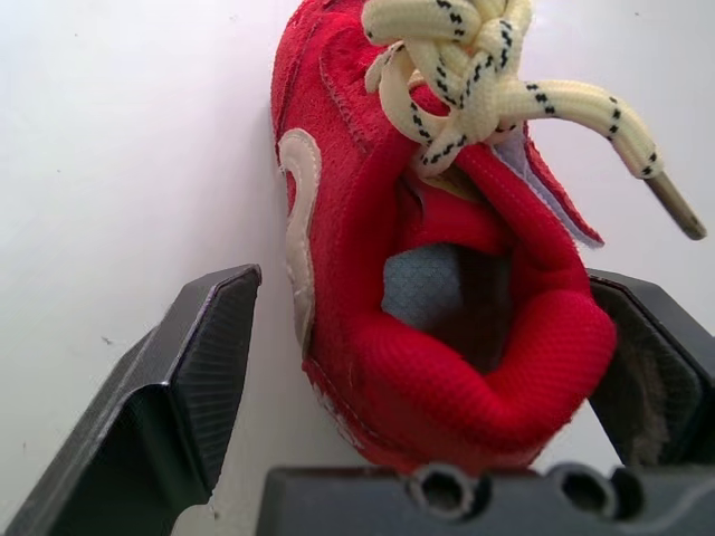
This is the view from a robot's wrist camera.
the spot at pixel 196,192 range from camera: 13.4 centimeters
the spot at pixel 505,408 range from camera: 6.2 centimeters
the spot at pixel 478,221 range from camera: 8.0 centimeters
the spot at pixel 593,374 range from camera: 6.6 centimeters
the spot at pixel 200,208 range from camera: 13.2 centimeters
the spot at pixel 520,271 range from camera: 8.0 centimeters
